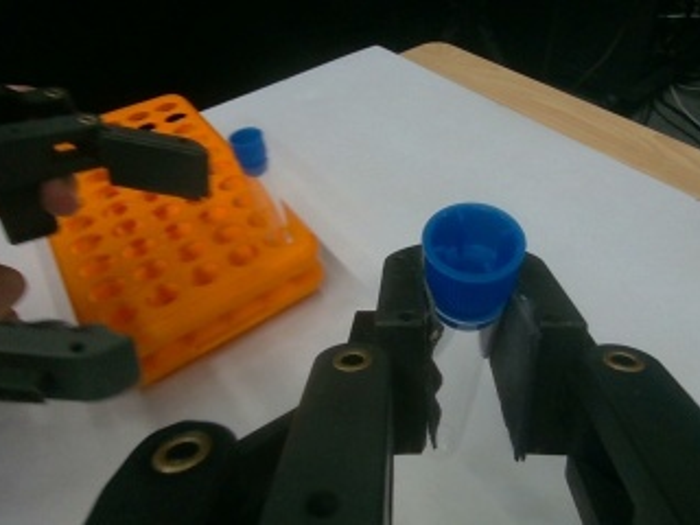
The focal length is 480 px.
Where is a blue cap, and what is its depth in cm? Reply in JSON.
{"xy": [473, 235], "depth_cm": 8.9}
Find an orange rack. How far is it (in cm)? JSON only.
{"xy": [182, 267], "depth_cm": 25.9}
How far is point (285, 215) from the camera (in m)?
0.284
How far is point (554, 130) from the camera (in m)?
0.463
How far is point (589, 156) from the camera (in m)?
0.397
